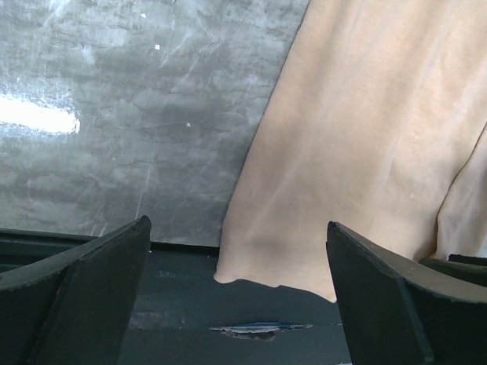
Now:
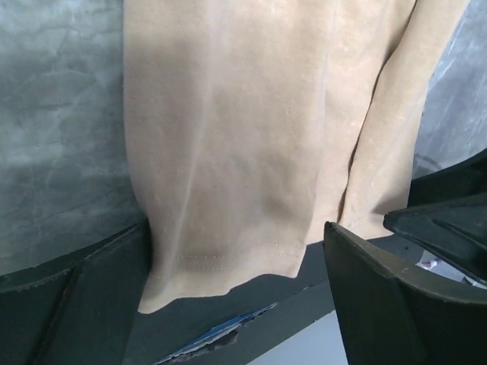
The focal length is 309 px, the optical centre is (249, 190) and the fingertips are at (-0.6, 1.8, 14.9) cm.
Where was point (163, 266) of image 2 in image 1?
[237, 242]
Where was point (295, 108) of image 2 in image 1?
[366, 169]
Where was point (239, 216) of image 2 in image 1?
[302, 233]
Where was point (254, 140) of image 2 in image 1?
[330, 183]
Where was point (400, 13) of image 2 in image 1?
[470, 121]
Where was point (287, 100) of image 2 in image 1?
[361, 161]
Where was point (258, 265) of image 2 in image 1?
[307, 281]
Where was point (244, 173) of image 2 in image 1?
[316, 203]
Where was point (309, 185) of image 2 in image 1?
[363, 229]
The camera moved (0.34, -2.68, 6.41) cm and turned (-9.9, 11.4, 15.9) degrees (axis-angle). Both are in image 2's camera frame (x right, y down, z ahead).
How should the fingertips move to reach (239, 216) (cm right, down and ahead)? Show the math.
In image 1: (302, 233)
Lens distortion: small
Without the rotation = (302, 233) rotated by (9.9, -11.4, -15.9) degrees = (243, 172)
Parallax in y = 172 - 216 = -44 px
Pixels from centre = 172 - 190 = -18 px
Depth = (focal length × move down - pixels from centre × move ahead) / parallax = (309 × (-2.68) - (-18) × 6.41) / (-44) = (-828.12 - (-115.38)) / (-44) = -712.74 / (-44) = 16.2 cm
Right of the camera = (x - centre x) × depth / focal length = (239 - 249) × 16.2 / 309 = -0.5 cm
Down from the camera = (y - centre y) × depth / focal length = (216 - 190) × 16.2 / 309 = 1.4 cm
From the fingertips = (right, down, depth) - fingertips = (-0.5, 1.4, 16.2) - (-0.6, 1.8, 14.9) = (0.1, -0.4, 1.3) cm
Between the fingers? maybe
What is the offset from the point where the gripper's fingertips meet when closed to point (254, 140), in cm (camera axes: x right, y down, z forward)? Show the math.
In image 1: (330, 183)
Lens distortion: small
Without the rotation = (330, 183) rotated by (9.9, -11.4, -15.9) degrees = (256, 117)
Parallax in y = 117 - 140 = -23 px
Pixels from centre = 117 - 190 = -73 px
Depth = (focal length × move down - pixels from centre × move ahead) / parallax = (309 × (-2.68) - (-73) × 6.41) / (-23) = (-828.12 - (-467.93)) / (-23) = -360.19 / (-23) = 15.7 cm
Right of the camera = (x - centre x) × depth / focal length = (254 - 249) × 15.7 / 309 = 0.3 cm
Down from the camera = (y - centre y) × depth / focal length = (140 - 190) × 15.7 / 309 = -2.5 cm
From the fingertips = (right, down, depth) - fingertips = (0.3, -2.5, 15.7) - (-0.6, 1.8, 14.9) = (0.9, -4.3, 0.8) cm
Between the fingers? no
